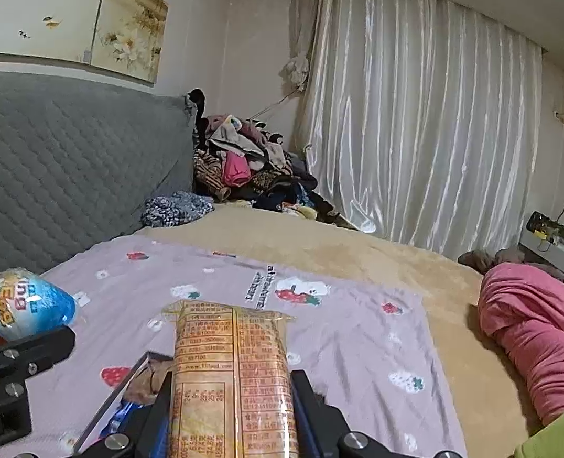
[request] Order the spot at pixel (397, 195) and the spot at pixel (210, 217) by distance to the camera: which is closest?
[reply] The spot at pixel (210, 217)
[request] Looking at this photo, what's the depth of the spot at pixel (200, 113)?
[reply] About 1.98 meters
[request] What's the depth to the spot at pixel (436, 270)?
[reply] About 1.31 meters
[request] Which lies at a shorter distance from the camera: the spot at pixel (371, 281) or the spot at pixel (388, 55)?
[reply] The spot at pixel (371, 281)
[request] Please tell me the depth of the spot at pixel (78, 91) as seen from the camera.
[reply] About 0.90 meters
